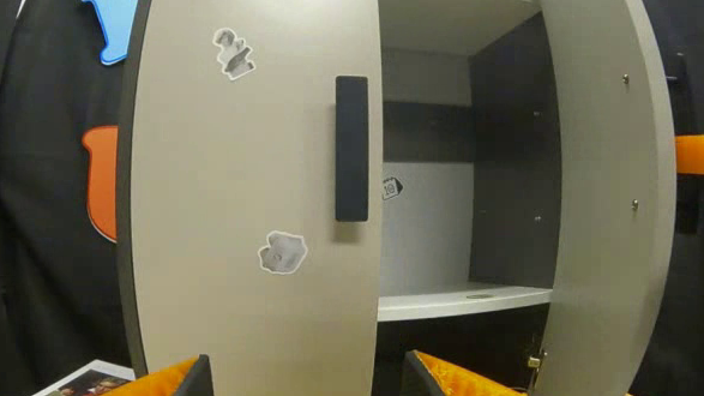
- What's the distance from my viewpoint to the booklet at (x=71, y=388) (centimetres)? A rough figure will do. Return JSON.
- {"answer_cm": 43}
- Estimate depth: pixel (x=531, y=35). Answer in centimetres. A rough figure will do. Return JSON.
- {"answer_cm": 44}
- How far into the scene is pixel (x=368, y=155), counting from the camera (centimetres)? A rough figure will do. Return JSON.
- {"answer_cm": 32}
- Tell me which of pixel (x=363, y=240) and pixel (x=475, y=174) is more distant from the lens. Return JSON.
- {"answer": "pixel (x=475, y=174)"}
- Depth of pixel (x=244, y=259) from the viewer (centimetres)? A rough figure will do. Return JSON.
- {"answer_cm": 34}
